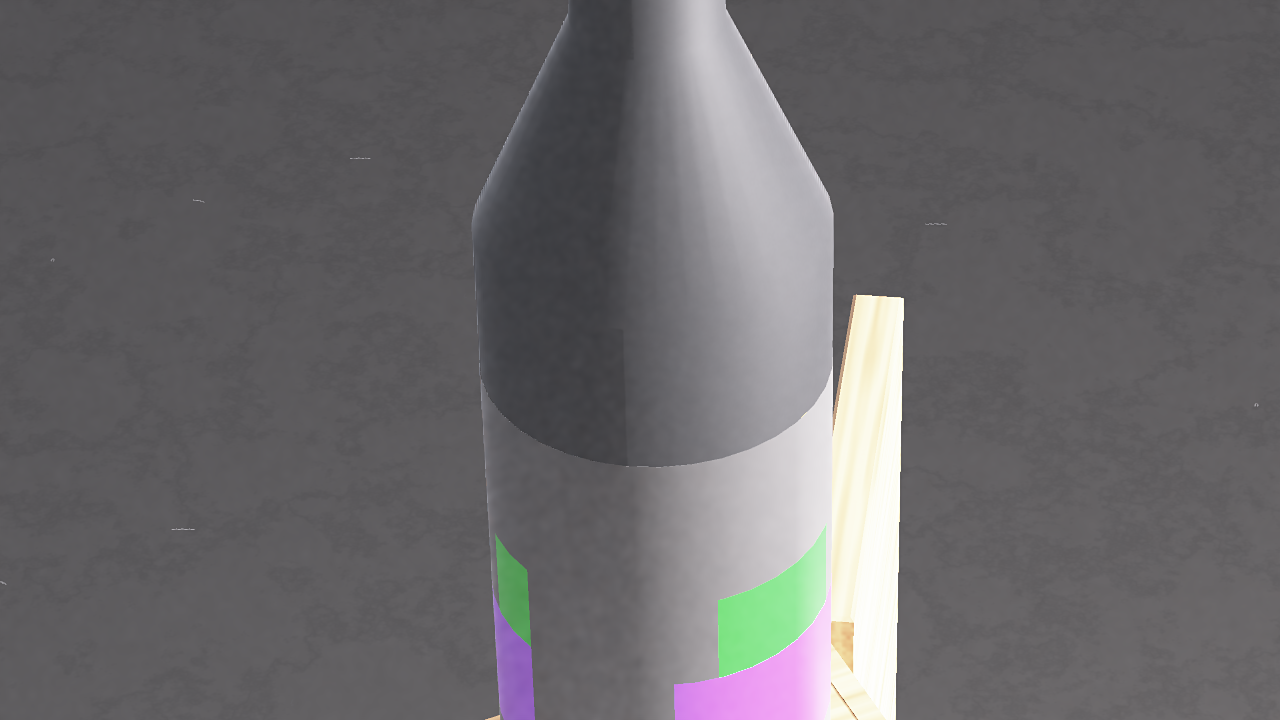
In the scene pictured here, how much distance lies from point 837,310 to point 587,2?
117.5 cm

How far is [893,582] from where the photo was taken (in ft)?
3.979

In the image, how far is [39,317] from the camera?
6.623 ft

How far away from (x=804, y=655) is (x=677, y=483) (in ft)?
0.233

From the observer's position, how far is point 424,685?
1.808 m

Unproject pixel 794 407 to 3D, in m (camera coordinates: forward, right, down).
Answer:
(0.885, 0.032, 0.010)

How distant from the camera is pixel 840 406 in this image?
113.1 cm

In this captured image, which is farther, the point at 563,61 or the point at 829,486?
the point at 829,486

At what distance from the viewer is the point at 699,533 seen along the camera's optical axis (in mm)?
890

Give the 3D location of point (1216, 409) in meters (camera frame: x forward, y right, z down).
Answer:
(1.943, 0.265, 0.023)

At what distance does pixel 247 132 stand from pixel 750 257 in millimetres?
1301

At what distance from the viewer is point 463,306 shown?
2018mm

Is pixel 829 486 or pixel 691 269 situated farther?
pixel 829 486

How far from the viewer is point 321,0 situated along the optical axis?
2231 mm

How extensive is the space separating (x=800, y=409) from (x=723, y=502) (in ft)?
0.083

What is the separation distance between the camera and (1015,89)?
2151 mm

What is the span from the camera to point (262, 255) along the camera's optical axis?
2.054m

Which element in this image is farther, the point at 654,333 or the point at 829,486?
the point at 829,486

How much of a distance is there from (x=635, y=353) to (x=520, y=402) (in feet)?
0.116

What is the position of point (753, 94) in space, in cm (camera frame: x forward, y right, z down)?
(85.7, 2.3, -5.4)

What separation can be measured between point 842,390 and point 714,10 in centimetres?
30.6
